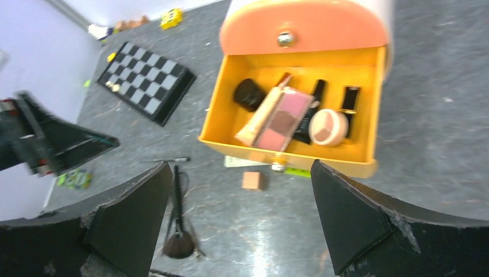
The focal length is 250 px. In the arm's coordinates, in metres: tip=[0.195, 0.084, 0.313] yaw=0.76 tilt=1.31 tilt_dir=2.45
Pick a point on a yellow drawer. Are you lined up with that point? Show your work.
Yellow drawer: at (352, 66)
Where the gripper would land if it went straight down: (318, 215)
Error right in the picture ≈ 0.086 m
Error up in the picture ≈ 0.197 m
Picture right, in the arm's axes = (cos(yaw), sin(yaw)) = (cos(0.76), sin(0.76)) = (0.725, 0.689)
Picture up, in the arm's axes = (-sin(yaw), cos(yaw)) = (-0.689, 0.725)
Move = error right × picture right + error up × picture up = 0.086 × (0.725, 0.689) + 0.197 × (-0.689, 0.725) = (-0.073, 0.202) m
Goal = tip + move = (0.195, 0.084) + (-0.073, 0.202) = (0.122, 0.286) m
Distance to move = √((-0.073)² + 0.202²) = 0.215 m
Lined up (within 0.02 m)? 0.215 ≥ 0.02, so no
